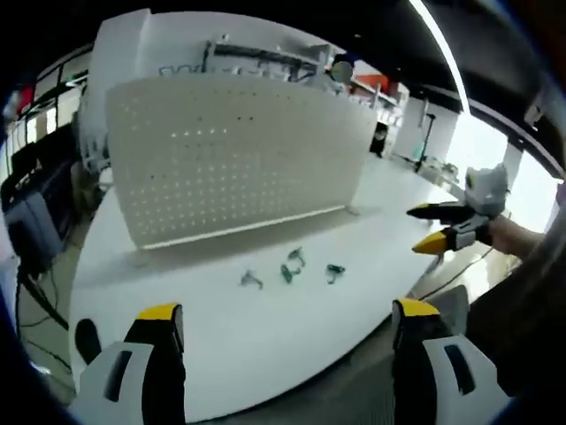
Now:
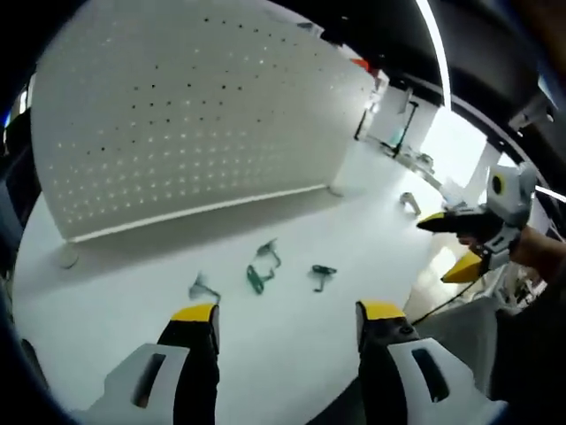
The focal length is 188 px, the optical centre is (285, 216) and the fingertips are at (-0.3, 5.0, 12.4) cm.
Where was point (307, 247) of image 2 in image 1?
[327, 253]
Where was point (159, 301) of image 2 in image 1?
[214, 289]
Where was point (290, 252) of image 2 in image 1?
[313, 256]
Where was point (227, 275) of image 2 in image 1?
[267, 271]
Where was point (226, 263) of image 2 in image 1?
[266, 263]
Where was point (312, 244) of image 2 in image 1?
[330, 251]
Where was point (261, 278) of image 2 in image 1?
[291, 273]
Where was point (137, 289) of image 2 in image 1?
[199, 280]
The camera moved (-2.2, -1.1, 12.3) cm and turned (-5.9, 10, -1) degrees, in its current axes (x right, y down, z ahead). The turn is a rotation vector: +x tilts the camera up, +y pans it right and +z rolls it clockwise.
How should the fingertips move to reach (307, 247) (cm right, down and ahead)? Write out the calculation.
Match in image 1: (327, 253)
Lens distortion: too large to triangulate
Estimated depth: about 34.7 cm
Right of the camera = (x - centre x) * depth / focal length = (307 - 285) * 34.7 / 188 = 4.1 cm
Down from the camera = (y - centre y) * depth / focal length = (247 - 216) * 34.7 / 188 = 5.7 cm
Offset = (right, down, depth) - fingertips = (4.1, 5.7, 34.7) - (-0.3, 5.0, 12.4) = (4.4, 0.7, 22.3) cm
Would the fingertips close on that exact spot? no
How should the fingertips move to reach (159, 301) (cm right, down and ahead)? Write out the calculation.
Match in image 1: (214, 289)
Lens distortion: too large to triangulate
Estimated depth: about 18.7 cm
Right of the camera: about -16.5 cm
Down from the camera: about 11.1 cm
Offset = (right, down, depth) - fingertips = (-16.5, 11.1, 18.7) - (-0.3, 5.0, 12.4) = (-16.2, 6.1, 6.3) cm
Would the fingertips close on that exact spot? no
